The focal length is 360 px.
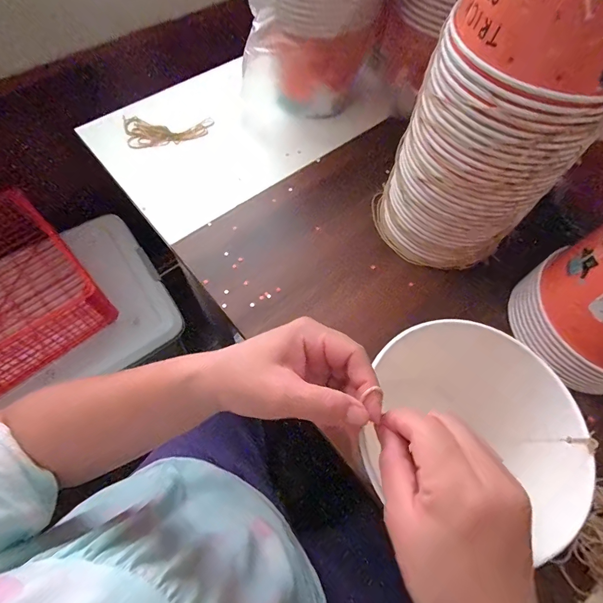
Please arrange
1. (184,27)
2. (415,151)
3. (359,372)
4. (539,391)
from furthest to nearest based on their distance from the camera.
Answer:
(184,27)
(415,151)
(539,391)
(359,372)

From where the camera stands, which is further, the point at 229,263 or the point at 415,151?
the point at 229,263

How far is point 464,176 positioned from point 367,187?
19.0 cm

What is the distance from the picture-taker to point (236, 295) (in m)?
0.445

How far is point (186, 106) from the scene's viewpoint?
654 millimetres

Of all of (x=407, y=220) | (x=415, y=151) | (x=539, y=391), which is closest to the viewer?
(x=539, y=391)

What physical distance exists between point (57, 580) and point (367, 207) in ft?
1.600

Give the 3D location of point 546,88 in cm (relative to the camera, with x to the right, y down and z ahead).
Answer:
(18.2, -15.8, 26.4)

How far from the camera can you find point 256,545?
1.347 feet

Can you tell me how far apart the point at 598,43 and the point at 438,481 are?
0.297 metres

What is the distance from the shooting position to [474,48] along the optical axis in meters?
0.286

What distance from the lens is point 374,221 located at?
500mm

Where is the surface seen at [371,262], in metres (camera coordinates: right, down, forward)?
(0.093, -0.051, 0.470)

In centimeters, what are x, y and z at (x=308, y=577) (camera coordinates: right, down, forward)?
(0.9, 34.3, 44.2)

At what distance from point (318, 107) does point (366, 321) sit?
0.364 meters

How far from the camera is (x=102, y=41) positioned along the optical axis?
0.754 meters

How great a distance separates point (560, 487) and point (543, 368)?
0.265 ft

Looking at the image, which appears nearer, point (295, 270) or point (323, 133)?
point (295, 270)

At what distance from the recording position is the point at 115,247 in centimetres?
97.7

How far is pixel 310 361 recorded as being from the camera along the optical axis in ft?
0.772

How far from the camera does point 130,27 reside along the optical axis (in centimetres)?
76.9

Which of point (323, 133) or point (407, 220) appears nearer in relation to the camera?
point (407, 220)

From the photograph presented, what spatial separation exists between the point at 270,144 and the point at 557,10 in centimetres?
44.7
